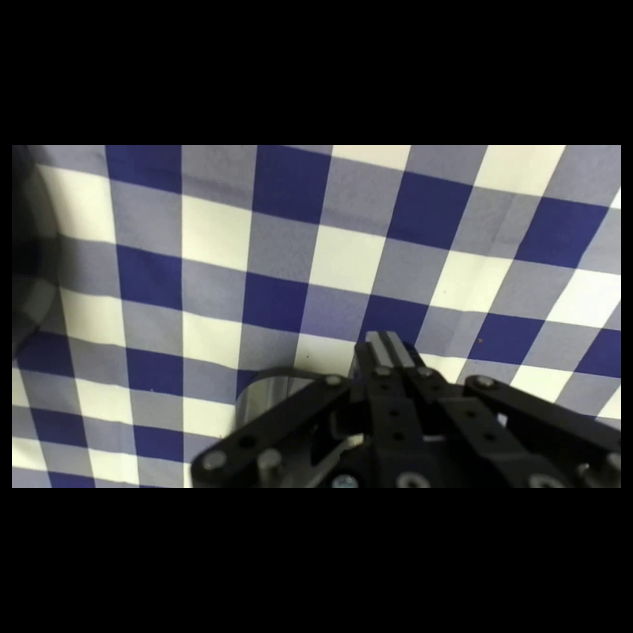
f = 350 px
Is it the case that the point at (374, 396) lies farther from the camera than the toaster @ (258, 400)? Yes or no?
No.
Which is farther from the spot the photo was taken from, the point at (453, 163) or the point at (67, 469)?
point at (67, 469)
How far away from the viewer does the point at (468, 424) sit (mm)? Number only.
93
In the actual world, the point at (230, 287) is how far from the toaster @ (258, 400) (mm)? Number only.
80
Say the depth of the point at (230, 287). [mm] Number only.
245
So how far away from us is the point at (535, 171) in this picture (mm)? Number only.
206
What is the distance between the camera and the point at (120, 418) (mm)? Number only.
306
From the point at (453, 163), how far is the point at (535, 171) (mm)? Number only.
49
